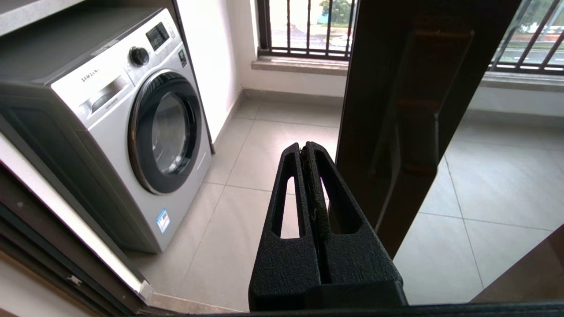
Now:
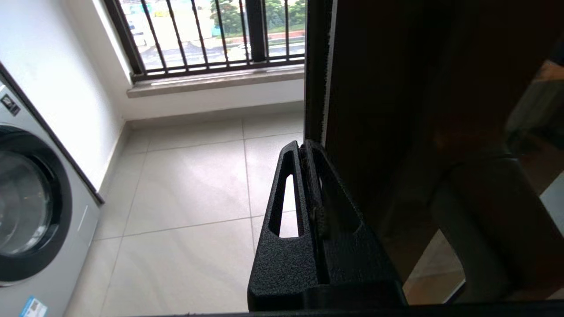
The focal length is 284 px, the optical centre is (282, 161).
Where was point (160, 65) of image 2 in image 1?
[285, 44]
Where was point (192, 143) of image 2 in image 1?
[295, 121]
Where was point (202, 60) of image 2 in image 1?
[324, 46]
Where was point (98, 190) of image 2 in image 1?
[213, 141]
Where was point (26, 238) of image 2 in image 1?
[169, 163]
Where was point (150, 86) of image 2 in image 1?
[271, 62]
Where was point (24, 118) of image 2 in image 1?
[187, 70]
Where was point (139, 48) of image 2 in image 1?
[271, 25]
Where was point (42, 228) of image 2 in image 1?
[179, 158]
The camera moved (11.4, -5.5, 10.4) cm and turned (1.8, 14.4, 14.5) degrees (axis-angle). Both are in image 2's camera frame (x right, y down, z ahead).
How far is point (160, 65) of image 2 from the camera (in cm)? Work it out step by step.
Match in image 1: (285, 44)
Lens distortion: small
Without the rotation = (285, 44) rotated by (-1.8, -14.4, -14.5) degrees = (184, 62)
Parallax in x = 184 - 160 = 24 px
Pixels from centre = 184 - 282 = -98 px
Depth = (focal length * move right - pixels from centre * move ahead) / parallax = (284 * 11.4 - (-98) * 10.4) / 24 = (3237.6 - (-1019.2)) / 24 = 4256.8 / 24 = 177.4 cm
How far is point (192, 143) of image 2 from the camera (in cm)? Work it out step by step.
Match in image 1: (295, 121)
Lens distortion: small
Without the rotation = (295, 121) rotated by (-1.8, -14.4, -14.5) degrees = (214, 136)
Parallax in x = 214 - 192 = 22 px
Pixels from centre = 214 - 282 = -68 px
Depth = (focal length * move right - pixels from centre * move ahead) / parallax = (284 * 11.4 - (-68) * 10.4) / 22 = (3237.6 - (-707.2)) / 22 = 3944.8 / 22 = 179.3 cm
